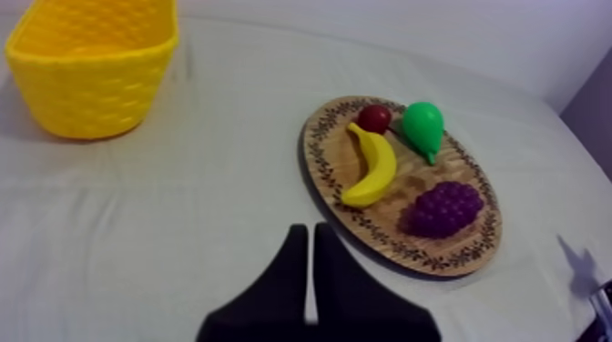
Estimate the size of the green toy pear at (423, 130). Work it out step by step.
Real size: about 8.4 cm
Endpoints: (423, 102), (423, 155)
Size in pixels = 155 - 102 = 53 px
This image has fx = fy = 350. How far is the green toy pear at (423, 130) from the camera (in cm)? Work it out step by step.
Distance = focal length * real size / size in pixels = 350 * 8.4 / 53 = 55.5 cm
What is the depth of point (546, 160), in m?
0.725
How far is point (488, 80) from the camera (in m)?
0.947
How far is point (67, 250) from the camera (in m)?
0.271
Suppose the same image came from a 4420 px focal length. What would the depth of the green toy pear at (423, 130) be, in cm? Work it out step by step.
Distance = focal length * real size / size in pixels = 4420 * 8.4 / 53 = 700.5 cm
